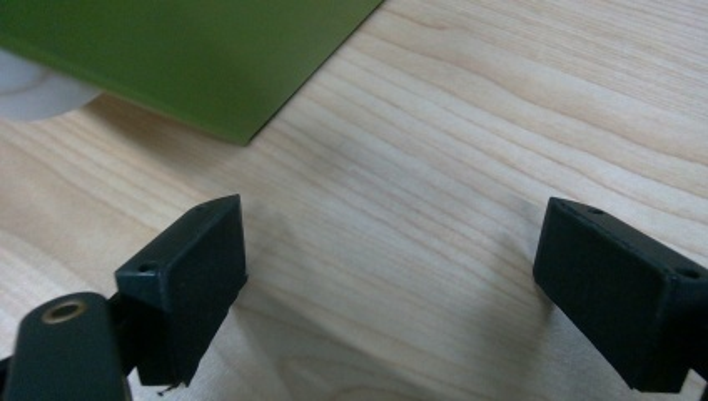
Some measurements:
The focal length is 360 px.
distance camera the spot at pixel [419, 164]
11.5cm

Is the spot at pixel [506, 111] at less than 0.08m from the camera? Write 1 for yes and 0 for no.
0

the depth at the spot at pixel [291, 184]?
11.2cm

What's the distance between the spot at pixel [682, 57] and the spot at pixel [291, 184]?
15.1cm

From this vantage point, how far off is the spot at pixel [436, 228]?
10.6cm

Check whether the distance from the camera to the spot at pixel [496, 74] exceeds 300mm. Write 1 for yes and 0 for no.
0

